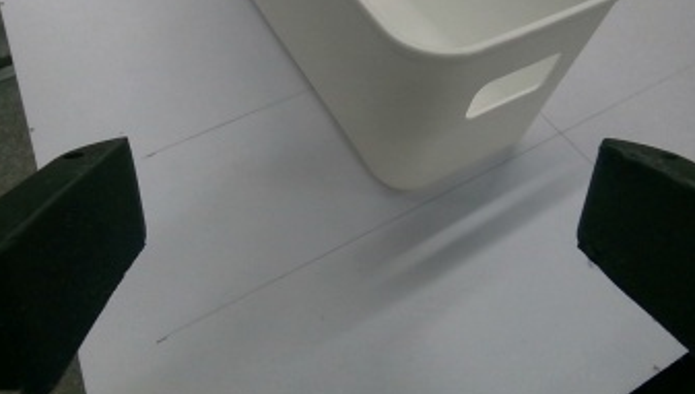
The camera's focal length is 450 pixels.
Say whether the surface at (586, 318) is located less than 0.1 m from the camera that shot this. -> no
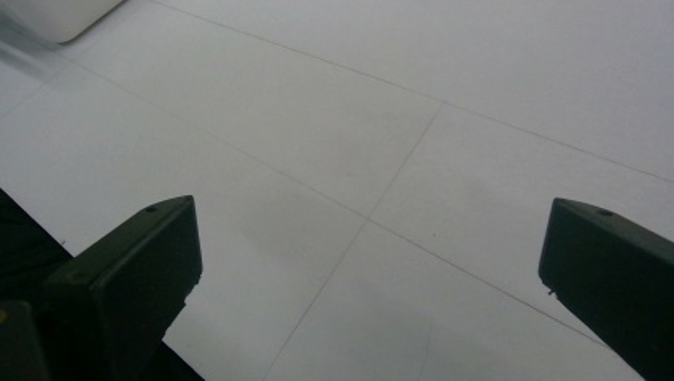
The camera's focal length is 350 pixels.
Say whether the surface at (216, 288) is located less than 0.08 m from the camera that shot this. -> no
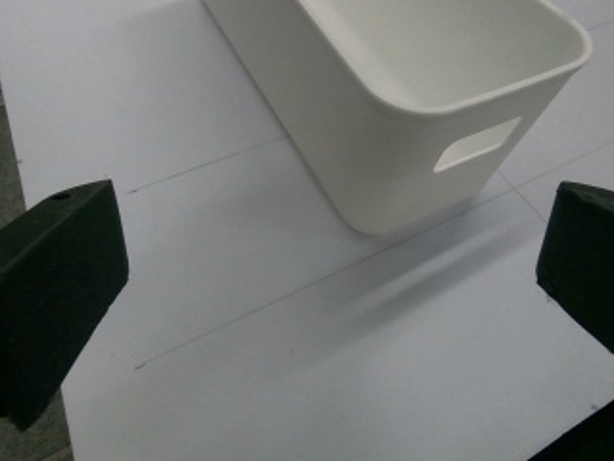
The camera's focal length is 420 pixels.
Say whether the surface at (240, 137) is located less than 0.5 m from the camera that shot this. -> yes
